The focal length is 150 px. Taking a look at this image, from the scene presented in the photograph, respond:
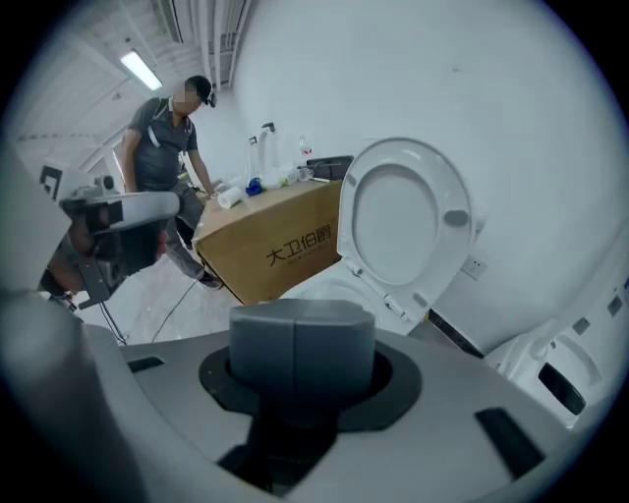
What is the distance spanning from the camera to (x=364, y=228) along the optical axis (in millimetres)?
415

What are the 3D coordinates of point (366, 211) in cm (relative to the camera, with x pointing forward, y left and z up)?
(38.4, -13.8, 10.6)

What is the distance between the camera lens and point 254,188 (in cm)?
71.9

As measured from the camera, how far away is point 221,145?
234.8cm

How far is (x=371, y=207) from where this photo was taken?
0.361 m

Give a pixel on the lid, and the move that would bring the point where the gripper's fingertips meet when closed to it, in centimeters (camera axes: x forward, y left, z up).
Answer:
[403, 212], offset (18.0, -19.6, 13.5)

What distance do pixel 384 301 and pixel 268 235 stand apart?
1.598ft

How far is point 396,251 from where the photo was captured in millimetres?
338

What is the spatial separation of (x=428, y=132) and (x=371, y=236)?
0.400 meters

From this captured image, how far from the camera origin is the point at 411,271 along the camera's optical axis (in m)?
0.311

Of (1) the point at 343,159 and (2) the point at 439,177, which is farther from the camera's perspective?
(1) the point at 343,159

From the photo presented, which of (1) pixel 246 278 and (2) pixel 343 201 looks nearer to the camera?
(2) pixel 343 201

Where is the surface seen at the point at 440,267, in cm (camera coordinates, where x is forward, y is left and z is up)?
(23.3, -23.9, -3.2)

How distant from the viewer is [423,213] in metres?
0.247

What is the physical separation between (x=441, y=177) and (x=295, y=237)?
1.840 ft

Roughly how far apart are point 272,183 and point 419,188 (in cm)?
67.8

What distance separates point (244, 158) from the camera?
2.667m

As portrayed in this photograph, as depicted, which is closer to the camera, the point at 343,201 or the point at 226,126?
the point at 343,201
